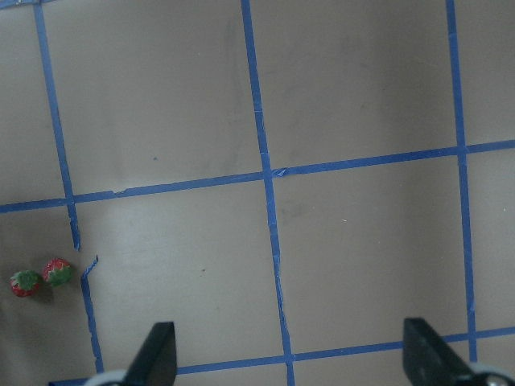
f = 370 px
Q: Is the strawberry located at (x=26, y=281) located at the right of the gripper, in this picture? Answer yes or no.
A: No
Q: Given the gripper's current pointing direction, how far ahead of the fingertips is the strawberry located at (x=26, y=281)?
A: Approximately 0.271 metres.
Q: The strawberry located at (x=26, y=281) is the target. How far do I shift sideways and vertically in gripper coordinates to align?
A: Left: 0.290 metres; down: 0.075 metres.
